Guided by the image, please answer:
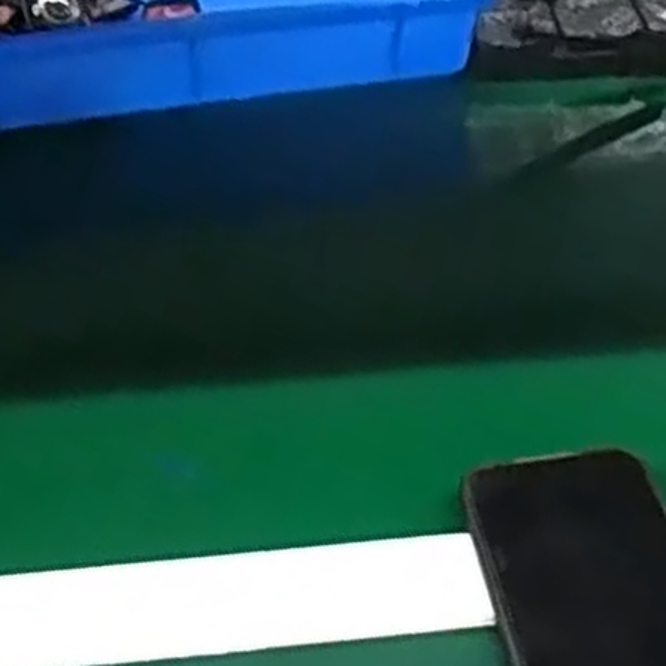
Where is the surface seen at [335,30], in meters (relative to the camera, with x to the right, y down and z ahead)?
(0.001, -0.182, 0.703)

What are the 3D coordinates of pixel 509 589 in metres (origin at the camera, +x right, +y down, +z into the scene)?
(0.066, 0.095, 0.453)

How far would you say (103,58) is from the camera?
0.68 metres

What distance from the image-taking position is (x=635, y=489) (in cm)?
48.1

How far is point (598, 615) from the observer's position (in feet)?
1.47

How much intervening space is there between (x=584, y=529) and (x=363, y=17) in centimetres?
36.4

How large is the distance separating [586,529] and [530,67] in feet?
1.24

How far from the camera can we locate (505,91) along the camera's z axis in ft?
2.50

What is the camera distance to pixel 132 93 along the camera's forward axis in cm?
69.4

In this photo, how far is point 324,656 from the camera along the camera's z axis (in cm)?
45.1

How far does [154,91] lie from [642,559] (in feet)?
1.31

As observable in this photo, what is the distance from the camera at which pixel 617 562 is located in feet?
1.51

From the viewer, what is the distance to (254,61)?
0.70 metres

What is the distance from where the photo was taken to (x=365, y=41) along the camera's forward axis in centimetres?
70.8

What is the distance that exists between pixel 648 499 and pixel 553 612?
65 mm

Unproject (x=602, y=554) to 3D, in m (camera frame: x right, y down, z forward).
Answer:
(0.103, 0.084, 0.463)
